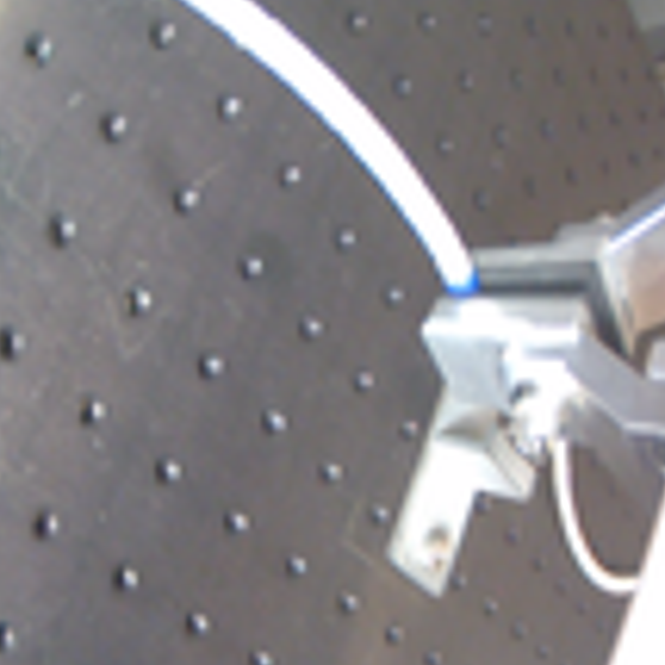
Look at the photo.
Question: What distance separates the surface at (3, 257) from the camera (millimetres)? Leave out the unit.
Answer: 138

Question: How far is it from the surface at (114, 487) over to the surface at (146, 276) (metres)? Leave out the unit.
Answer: 0.041

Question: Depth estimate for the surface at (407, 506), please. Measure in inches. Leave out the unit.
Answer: 8.5

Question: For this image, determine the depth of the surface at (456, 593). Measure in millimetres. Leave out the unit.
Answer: 235

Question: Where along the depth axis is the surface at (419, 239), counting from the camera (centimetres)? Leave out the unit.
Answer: 22.0

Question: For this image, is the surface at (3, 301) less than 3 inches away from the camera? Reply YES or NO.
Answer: NO

